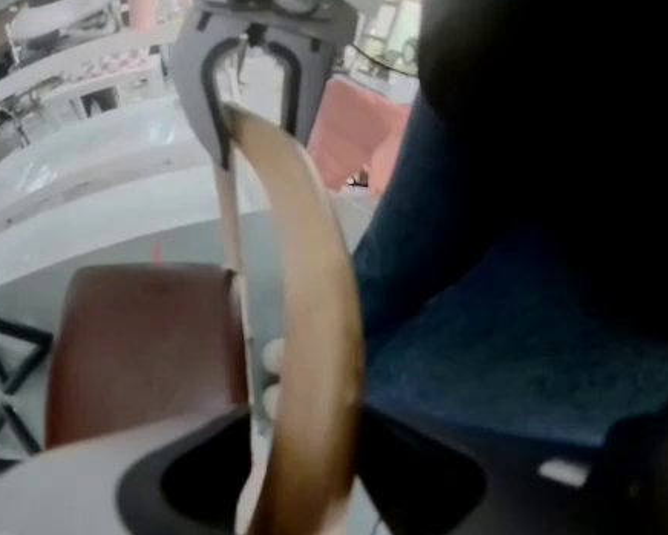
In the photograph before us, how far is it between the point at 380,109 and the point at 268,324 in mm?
967

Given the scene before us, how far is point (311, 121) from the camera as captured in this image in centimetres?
15.7

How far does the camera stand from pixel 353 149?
1.086 m

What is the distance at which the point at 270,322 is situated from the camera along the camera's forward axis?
0.802 meters

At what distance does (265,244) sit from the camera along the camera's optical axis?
3.323 feet

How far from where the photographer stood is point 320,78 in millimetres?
139

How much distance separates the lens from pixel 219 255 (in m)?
0.876

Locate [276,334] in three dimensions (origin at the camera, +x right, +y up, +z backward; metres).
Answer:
(-0.203, -0.241, -0.780)

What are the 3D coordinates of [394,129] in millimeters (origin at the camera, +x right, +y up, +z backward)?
(279, 611, -960)

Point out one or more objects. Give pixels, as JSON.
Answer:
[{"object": "backrest", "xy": [305, 359]}]

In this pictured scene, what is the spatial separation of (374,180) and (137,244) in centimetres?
125.8

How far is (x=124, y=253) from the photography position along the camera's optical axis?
72.5 centimetres

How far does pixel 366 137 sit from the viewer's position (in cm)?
101.5
